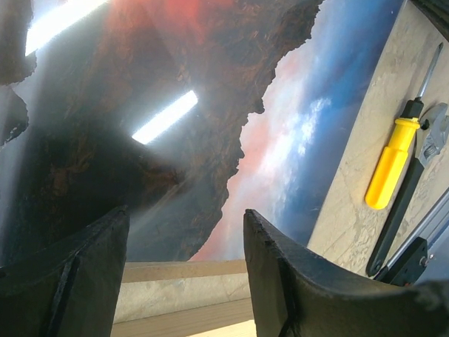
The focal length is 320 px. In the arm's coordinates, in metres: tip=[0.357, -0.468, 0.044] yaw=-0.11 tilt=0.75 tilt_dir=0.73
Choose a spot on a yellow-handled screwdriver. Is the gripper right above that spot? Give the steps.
Yellow-handled screwdriver: at (395, 153)
Where the gripper would land: (167, 199)
Gap right in the image ≈ 0.214 m
Gap up in the image ≈ -0.006 m (as if seen from straight overhead; perspective puts the point's pixel above the landing spot)
Image right, in the arm's axes = (cos(yaw), sin(yaw)) = (cos(-0.11), sin(-0.11)) = (0.994, -0.110)
Image up, in the arm's axes = (-sin(yaw), cos(yaw)) = (0.110, 0.994)
Move = gap right · image right + gap up · image up = 0.214 · (0.994, -0.110) + (-0.006) · (0.110, 0.994) = (0.212, -0.030) m
New position = tip + move = (0.357, -0.468) + (0.212, -0.030) = (0.569, -0.498) m
Length of the move = √(0.212² + (-0.030)²) = 0.214 m
Lined up (within 0.02 m)? 0.214 ≥ 0.02, so no
